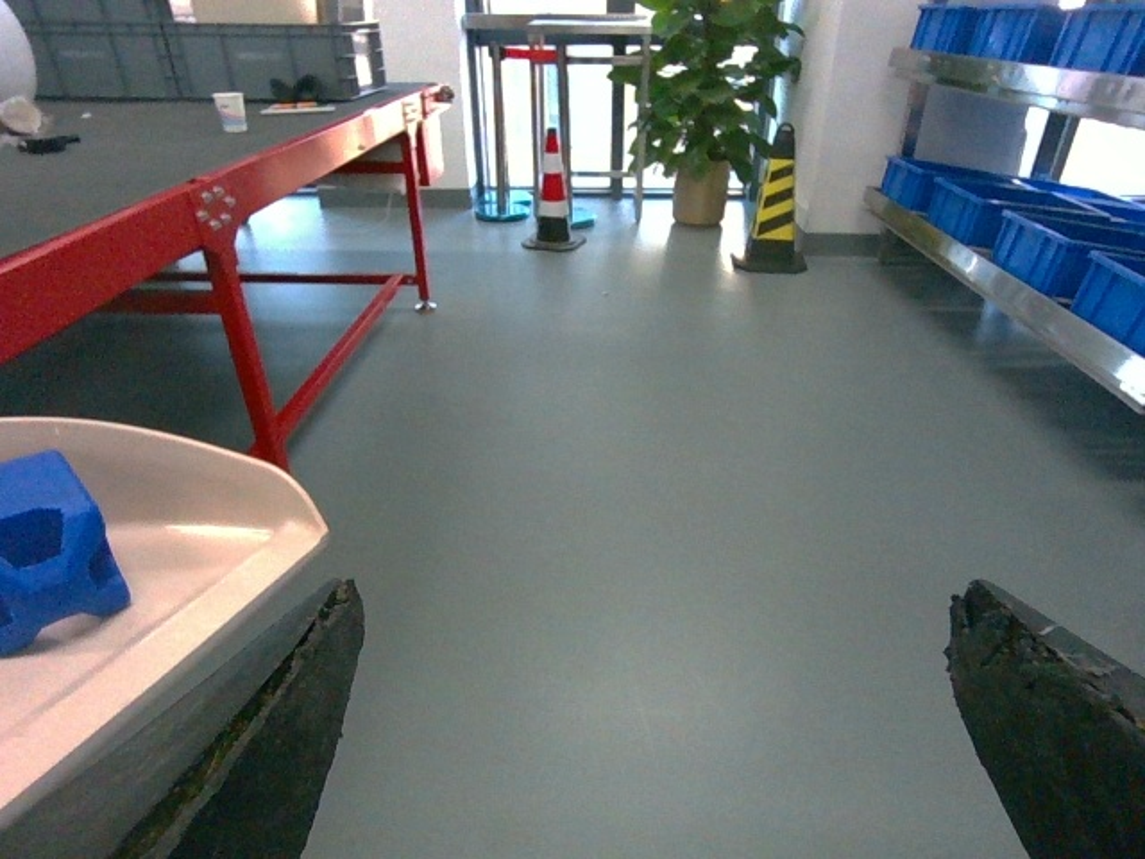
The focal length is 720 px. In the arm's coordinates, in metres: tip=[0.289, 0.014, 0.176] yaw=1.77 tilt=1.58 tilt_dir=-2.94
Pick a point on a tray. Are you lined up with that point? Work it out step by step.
Tray: at (197, 537)
Where the gripper would land if lowered vertically: below the picture
Error right in the picture ≈ -0.176 m
Error up in the picture ≈ 0.164 m
Picture right, in the arm's axes = (cos(yaw), sin(yaw)) = (cos(1.77), sin(1.77)) = (-0.198, 0.980)
Picture up, in the arm's axes = (-sin(yaw), cos(yaw)) = (-0.980, -0.198)
Move = error right * picture right + error up * picture up = -0.176 * (-0.198, 0.980) + 0.164 * (-0.980, -0.198) = (-0.126, -0.205) m
Target = tip + move = (0.289, 0.014) + (-0.126, -0.205) = (0.163, -0.191) m
Distance to move = sqrt((-0.126)^2 + (-0.205)^2) = 0.241 m
Lined up (within 0.02 m)? 0.241 >= 0.02, so no
